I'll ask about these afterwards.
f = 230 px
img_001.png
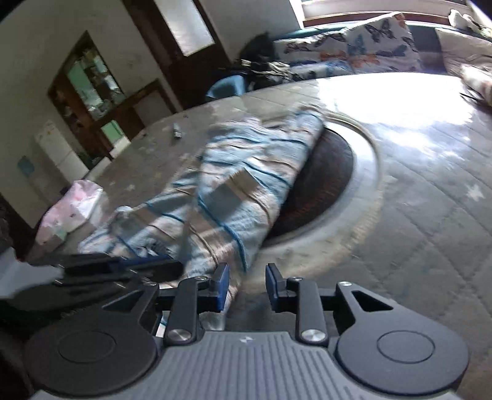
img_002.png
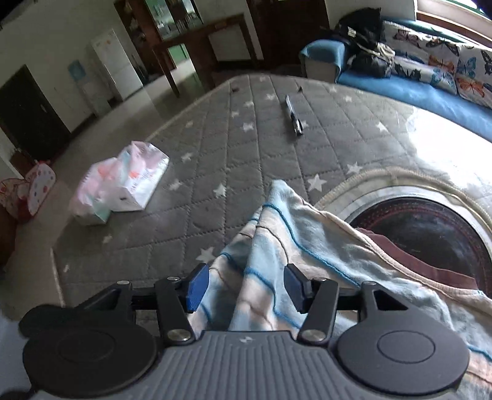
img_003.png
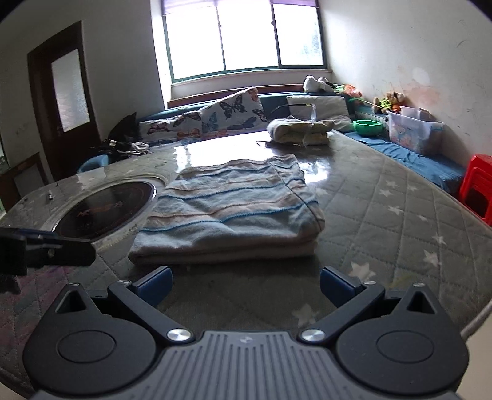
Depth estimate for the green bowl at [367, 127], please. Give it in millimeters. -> 1614
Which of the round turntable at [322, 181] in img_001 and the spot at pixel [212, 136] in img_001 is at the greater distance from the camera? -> spot at pixel [212, 136] in img_001
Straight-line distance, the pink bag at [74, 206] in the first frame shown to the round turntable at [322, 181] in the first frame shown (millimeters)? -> 497
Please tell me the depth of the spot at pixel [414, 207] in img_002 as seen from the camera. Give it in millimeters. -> 225
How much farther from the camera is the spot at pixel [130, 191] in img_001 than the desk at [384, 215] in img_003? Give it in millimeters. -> 171
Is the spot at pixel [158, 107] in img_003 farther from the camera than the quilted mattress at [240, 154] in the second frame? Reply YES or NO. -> YES
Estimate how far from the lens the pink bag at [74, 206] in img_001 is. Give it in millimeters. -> 408
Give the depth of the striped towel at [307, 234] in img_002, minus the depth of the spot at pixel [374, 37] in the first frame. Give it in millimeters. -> -880
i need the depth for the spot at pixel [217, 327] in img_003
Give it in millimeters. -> 163
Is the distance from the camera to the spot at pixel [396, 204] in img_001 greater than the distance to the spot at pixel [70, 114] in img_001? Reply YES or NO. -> NO
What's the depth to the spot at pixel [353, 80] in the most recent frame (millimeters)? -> 2110
